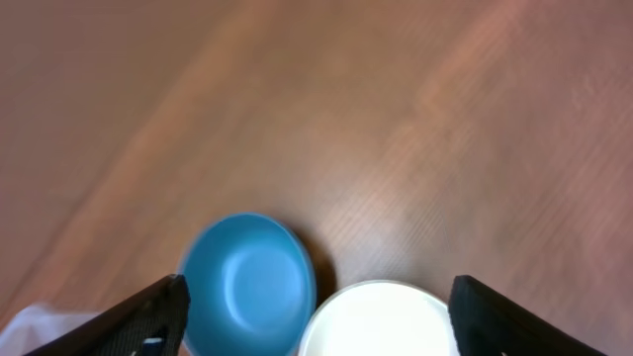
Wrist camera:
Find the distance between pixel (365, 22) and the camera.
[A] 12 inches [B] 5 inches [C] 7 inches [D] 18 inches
[D]
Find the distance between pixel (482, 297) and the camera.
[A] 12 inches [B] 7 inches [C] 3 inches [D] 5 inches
[C]
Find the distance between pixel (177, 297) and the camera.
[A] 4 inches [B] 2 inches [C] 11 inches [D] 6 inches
[A]
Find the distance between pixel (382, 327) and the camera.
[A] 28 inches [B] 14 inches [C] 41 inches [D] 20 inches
[B]
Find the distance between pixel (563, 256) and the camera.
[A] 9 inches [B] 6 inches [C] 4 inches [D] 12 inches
[D]
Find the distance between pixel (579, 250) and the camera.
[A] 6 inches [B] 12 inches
[B]
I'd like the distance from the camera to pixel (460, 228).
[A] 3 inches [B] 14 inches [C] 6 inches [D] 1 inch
[B]
